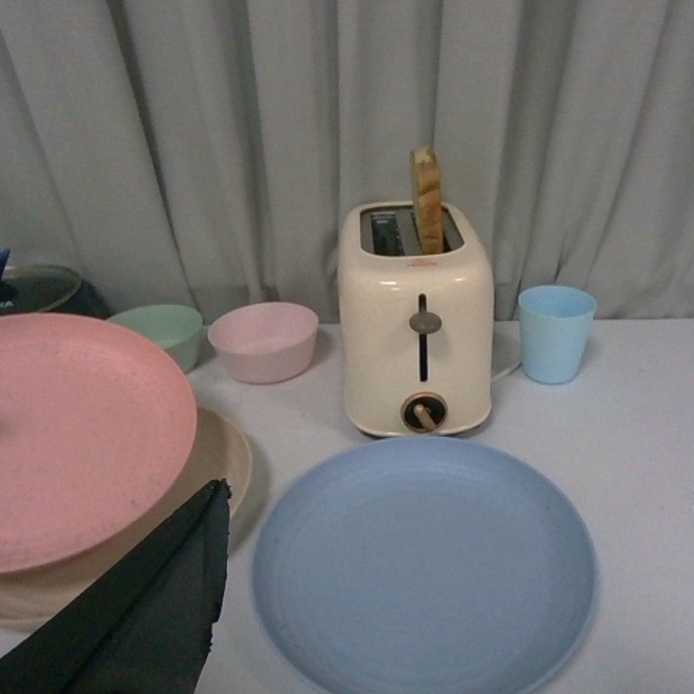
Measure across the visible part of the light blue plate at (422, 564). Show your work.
True size ≈ 22.3 cm
Edges: (253, 565), (594, 565)
Size in pixels = 594 − 253 = 341 px
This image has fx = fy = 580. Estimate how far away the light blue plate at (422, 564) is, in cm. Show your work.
Depth = focal length × true size ÷ size in pixels = 580 × 22.3 ÷ 341 = 37.9 cm
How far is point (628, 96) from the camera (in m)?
0.553
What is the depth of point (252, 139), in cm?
59.2
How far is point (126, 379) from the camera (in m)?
0.460
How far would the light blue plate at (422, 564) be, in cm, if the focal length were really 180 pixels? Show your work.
Depth = focal length × true size ÷ size in pixels = 180 × 22.3 ÷ 341 = 11.8 cm
